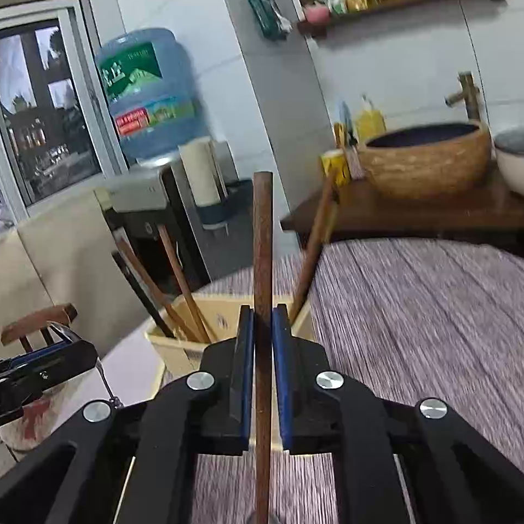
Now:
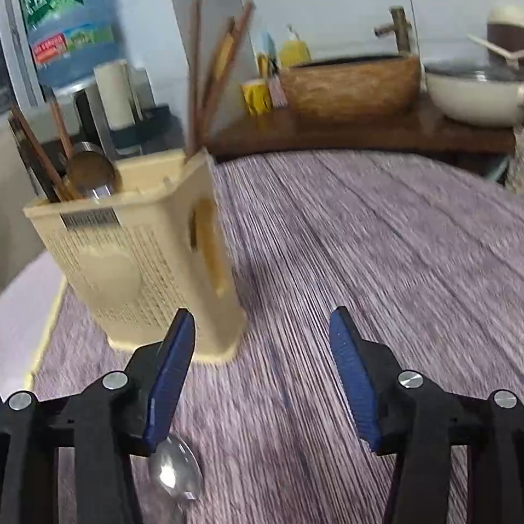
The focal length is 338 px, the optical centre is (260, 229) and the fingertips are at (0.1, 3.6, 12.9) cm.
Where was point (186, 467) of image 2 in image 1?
out of view
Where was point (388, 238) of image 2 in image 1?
[455, 342]
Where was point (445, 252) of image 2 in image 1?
[502, 357]
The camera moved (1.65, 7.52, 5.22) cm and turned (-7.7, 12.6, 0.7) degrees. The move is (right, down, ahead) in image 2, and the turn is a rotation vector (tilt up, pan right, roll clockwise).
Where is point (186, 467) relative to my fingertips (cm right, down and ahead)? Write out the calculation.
In image 1: out of view, so can't triangulate
Estimated depth ~ 17.0 cm
Right of the camera ~ -4.7 cm
Down from the camera ~ 15.1 cm
Offset = (right, down, depth) - fingertips = (-4.7, 15.1, 17.0) - (0.1, 3.6, 12.9) = (-4.8, 11.5, 4.1) cm
Between the fingers? no
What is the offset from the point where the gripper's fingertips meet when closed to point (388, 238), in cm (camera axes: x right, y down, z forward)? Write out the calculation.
In image 1: (455, 342)
Lens distortion: too large to triangulate
Estimated depth ~ 35.3 cm
Right of the camera ~ 14.1 cm
Down from the camera ~ 1.0 cm
Offset = (right, down, depth) - fingertips = (14.1, 1.0, 35.3) - (0.1, 3.6, 12.9) = (14.0, -2.6, 22.4) cm
Between the fingers? no
